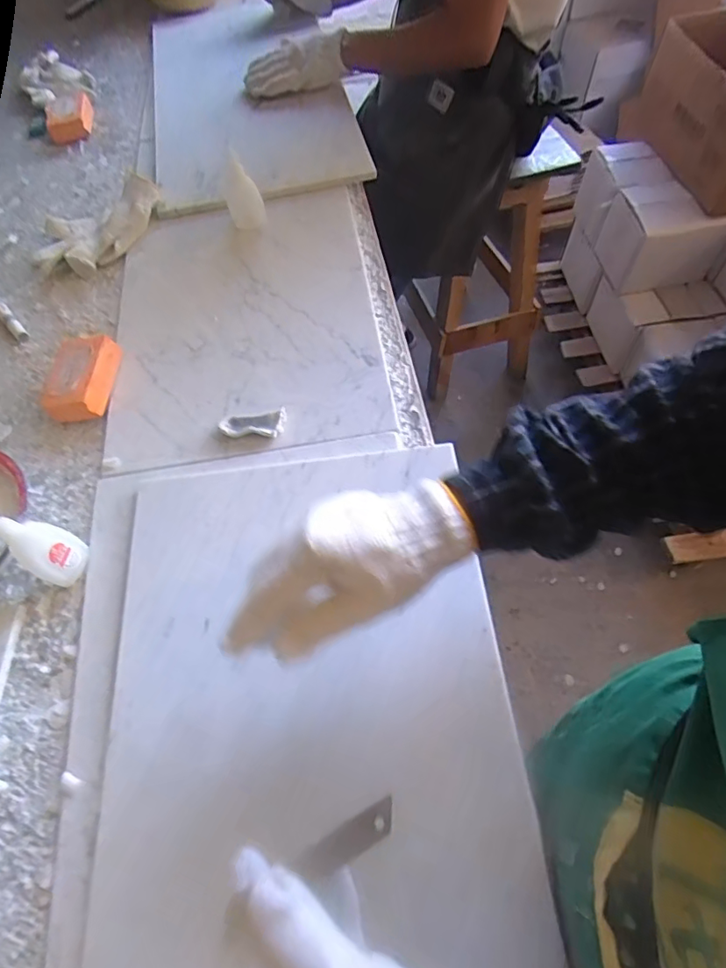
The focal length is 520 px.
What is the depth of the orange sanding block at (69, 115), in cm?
84.7
